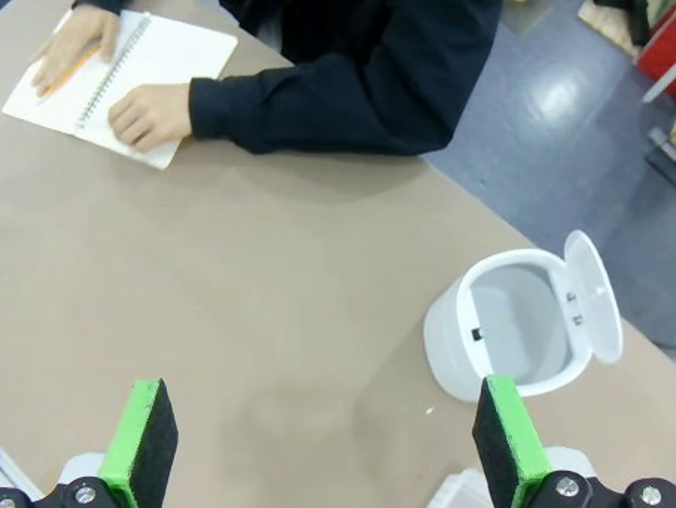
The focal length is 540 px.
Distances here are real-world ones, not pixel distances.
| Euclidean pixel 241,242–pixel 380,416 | 24.7 centimetres |
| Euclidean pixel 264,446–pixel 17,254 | 37.5 centimetres |
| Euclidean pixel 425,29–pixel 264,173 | 24.9 centimetres |
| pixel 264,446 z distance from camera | 54.6 centimetres |
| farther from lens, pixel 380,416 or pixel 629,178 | pixel 629,178 |
